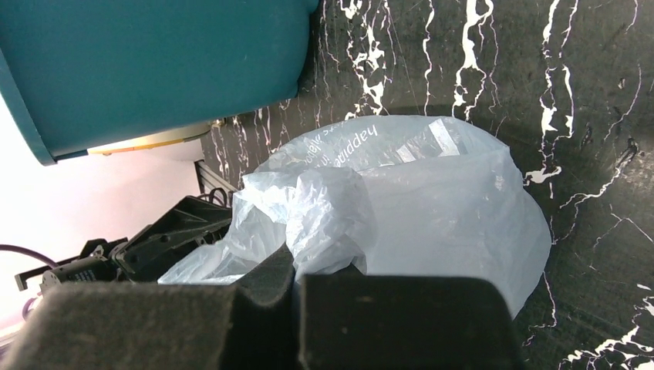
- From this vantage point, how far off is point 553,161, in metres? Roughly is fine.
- 0.22 metres.
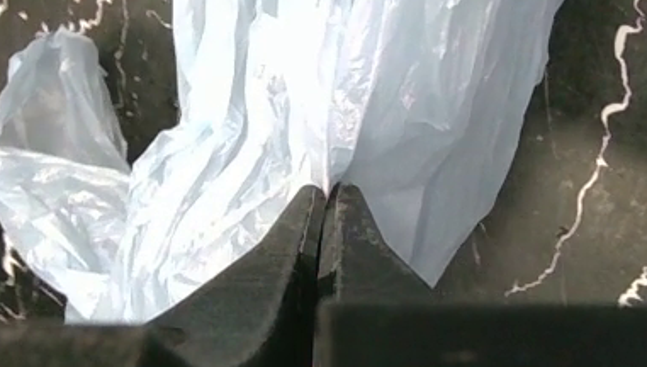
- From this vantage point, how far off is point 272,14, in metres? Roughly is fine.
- 0.17 metres.
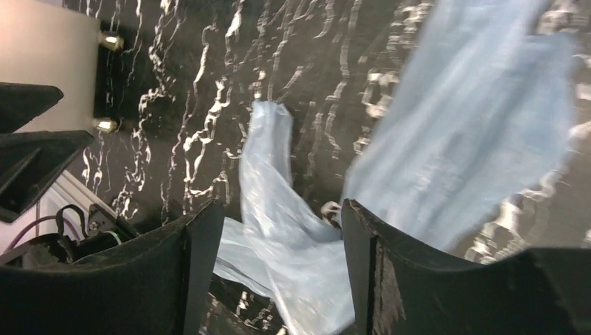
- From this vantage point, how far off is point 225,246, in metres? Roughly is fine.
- 0.34 metres.
